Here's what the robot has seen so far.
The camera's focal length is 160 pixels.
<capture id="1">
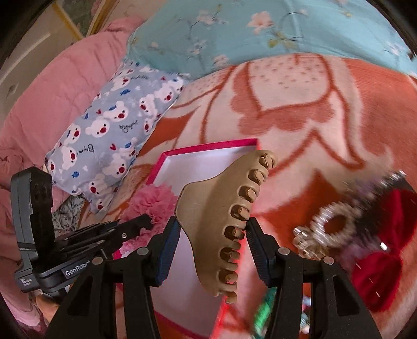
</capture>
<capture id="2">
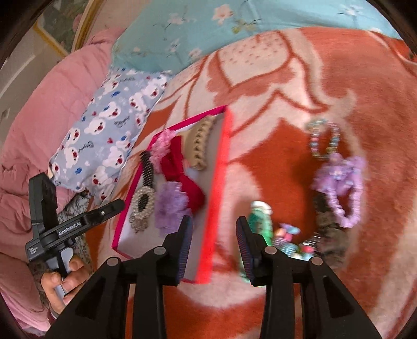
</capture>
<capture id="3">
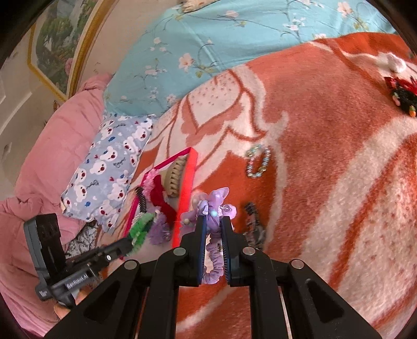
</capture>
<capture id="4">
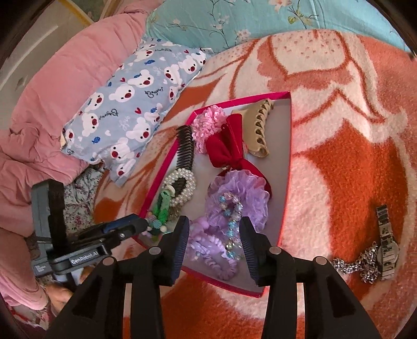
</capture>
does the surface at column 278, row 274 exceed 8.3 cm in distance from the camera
No.
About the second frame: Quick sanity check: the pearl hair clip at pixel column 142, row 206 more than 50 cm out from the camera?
No.
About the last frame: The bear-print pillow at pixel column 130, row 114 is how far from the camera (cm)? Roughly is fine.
37 cm.
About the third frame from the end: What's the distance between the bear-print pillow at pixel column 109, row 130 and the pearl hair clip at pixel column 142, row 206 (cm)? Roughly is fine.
30 cm.
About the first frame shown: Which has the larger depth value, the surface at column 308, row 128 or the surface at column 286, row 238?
The surface at column 308, row 128.
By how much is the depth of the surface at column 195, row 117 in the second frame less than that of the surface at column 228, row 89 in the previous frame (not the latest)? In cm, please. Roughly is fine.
11 cm.
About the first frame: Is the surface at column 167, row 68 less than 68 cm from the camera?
Yes.
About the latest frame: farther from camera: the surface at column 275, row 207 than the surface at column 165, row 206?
No.
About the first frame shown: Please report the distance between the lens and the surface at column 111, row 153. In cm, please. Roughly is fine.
38 cm.
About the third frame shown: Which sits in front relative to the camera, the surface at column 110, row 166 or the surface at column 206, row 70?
The surface at column 206, row 70.
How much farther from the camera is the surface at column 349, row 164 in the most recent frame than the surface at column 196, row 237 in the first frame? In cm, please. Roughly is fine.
4 cm.
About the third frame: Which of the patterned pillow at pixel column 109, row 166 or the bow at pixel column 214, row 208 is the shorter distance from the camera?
The bow.
